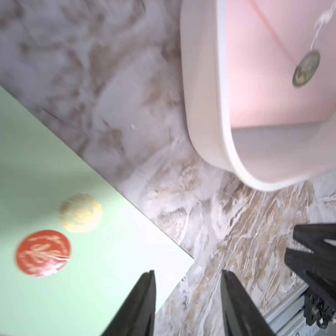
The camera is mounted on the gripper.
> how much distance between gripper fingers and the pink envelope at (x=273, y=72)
approx 16.3cm
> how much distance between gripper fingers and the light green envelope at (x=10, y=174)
approx 11.5cm
